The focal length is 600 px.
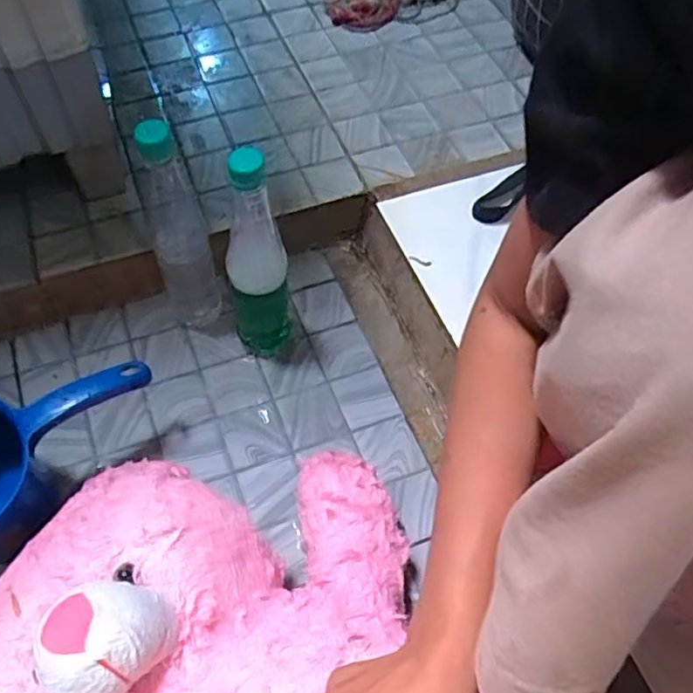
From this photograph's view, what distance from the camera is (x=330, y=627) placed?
0.447m

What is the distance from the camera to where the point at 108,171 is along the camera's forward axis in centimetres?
68.0

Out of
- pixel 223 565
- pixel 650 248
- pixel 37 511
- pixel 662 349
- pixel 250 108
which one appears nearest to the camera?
pixel 662 349

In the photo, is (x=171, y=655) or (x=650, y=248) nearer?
(x=650, y=248)

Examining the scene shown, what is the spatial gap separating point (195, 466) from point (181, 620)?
21.1 centimetres

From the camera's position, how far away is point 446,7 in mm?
945

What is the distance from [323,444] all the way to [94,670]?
33.0 centimetres

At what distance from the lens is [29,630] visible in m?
0.414

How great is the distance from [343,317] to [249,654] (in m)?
0.407

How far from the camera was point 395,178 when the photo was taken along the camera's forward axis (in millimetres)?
759

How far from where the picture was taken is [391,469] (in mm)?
635

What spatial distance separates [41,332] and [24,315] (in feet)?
0.086

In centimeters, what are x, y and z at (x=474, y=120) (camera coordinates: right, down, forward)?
(16.5, -29.5, 82.6)

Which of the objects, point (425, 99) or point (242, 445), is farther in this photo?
point (425, 99)

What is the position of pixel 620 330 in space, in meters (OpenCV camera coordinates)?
(0.092, -0.005, 0.211)

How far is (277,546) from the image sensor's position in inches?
22.85

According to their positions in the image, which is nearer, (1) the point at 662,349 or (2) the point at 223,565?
(1) the point at 662,349

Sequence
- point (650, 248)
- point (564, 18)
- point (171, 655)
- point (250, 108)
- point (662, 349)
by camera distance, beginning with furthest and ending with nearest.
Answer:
1. point (250, 108)
2. point (171, 655)
3. point (564, 18)
4. point (650, 248)
5. point (662, 349)

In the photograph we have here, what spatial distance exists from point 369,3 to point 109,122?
435mm

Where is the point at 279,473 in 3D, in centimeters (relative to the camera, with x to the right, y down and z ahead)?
(-7.2, 13.5, 62.1)

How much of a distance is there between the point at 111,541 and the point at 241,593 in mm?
110

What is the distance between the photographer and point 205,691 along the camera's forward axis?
406mm

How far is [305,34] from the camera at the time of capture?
2.950 feet
